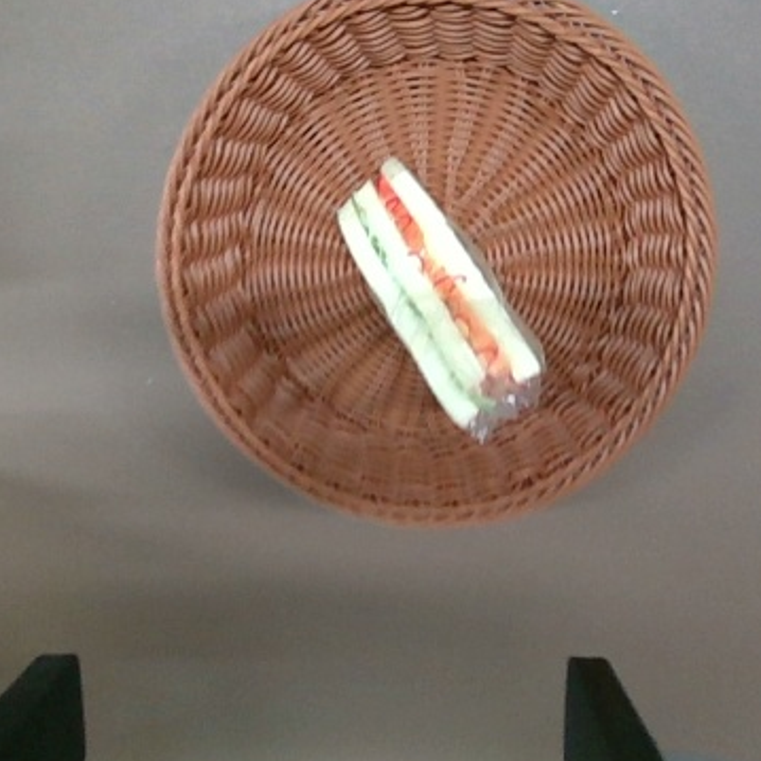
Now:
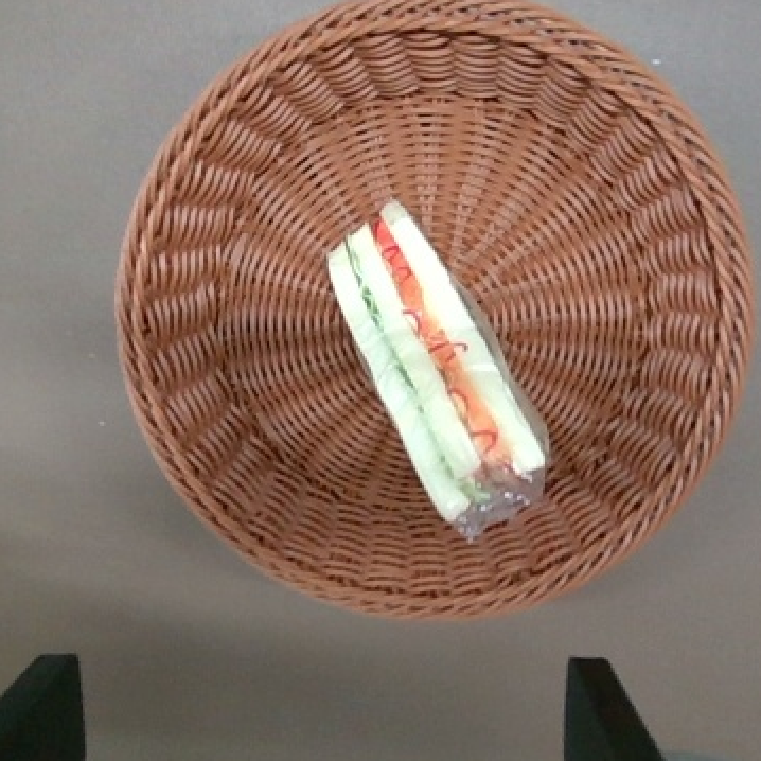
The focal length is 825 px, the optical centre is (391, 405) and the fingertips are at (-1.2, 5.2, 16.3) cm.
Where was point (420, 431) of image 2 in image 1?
[431, 353]
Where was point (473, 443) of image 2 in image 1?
[477, 359]
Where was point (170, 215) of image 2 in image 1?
[197, 187]
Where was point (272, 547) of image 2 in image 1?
[310, 474]
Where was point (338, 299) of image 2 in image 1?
[349, 249]
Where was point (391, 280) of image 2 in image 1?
[395, 227]
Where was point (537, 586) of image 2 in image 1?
[545, 487]
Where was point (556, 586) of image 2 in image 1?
[562, 486]
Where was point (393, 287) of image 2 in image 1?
[397, 233]
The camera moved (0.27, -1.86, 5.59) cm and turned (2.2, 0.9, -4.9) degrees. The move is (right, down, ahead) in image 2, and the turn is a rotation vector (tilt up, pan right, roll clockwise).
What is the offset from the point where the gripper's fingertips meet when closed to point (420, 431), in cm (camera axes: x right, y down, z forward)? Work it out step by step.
In image 1: (431, 353)
Lens distortion: small
Corrected for the turn = (431, 353) rotated by (-2.2, -0.9, 4.9) degrees = (421, 388)
Parallax in y = 388 - 431 = -43 px
Pixels from centre = 388 - 405 = -17 px
Depth = (focal length * move down - pixels from centre * move ahead) / parallax = (825 * (-1.86) - (-17) * 5.59) / (-43) = (-1534.5 - (-95.03)) / (-43) = -1439.47 / (-43) = 33.5 cm
Right of the camera = (x - centre x) * depth / focal length = (420 - 391) * 33.5 / 825 = 1.2 cm
Down from the camera = (y - centre y) * depth / focal length = (431 - 405) * 33.5 / 825 = 1.1 cm
Offset = (right, down, depth) - fingertips = (1.2, 1.1, 33.5) - (-1.2, 5.2, 16.3) = (2.4, -4.1, 17.2) cm
If I closed now, would that point be between the fingertips? no
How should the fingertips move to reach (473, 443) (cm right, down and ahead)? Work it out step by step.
In image 1: (477, 359)
Lens distortion: small
Corrected for the turn = (477, 359) rotated by (-2.2, -0.9, 4.9) degrees = (466, 398)
Parallax in y = 398 - 443 = -45 px
Pixels from centre = 398 - 405 = -7 px
Depth = (focal length * move down - pixels from centre * move ahead) / parallax = (825 * (-1.86) - (-7) * 5.59) / (-45) = (-1534.5 - (-39.13)) / (-45) = -1495.37 / (-45) = 33.2 cm
Right of the camera = (x - centre x) * depth / focal length = (473 - 391) * 33.2 / 825 = 3.3 cm
Down from the camera = (y - centre y) * depth / focal length = (443 - 405) * 33.2 / 825 = 1.5 cm
Offset = (right, down, depth) - fingertips = (3.3, 1.5, 33.2) - (-1.2, 5.2, 16.3) = (4.5, -3.7, 16.9) cm
If I closed now, would that point be between the fingertips? no
